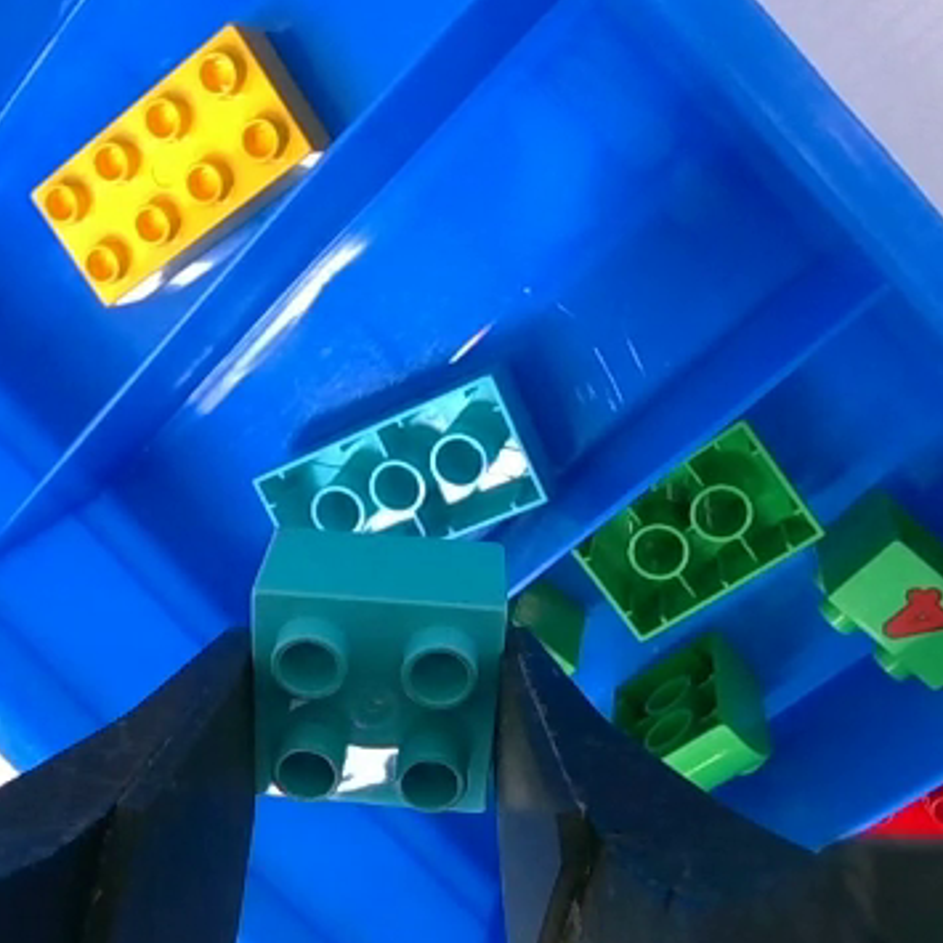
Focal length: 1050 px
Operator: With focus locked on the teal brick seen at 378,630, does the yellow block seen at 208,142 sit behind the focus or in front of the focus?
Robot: Behind the focus
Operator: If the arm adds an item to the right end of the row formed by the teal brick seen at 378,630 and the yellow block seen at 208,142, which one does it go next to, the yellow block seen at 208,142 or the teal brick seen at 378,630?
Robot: The teal brick
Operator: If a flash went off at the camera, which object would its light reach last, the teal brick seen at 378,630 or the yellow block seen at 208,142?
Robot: The yellow block
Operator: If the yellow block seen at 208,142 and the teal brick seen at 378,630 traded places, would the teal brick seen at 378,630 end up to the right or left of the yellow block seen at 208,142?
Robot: Left
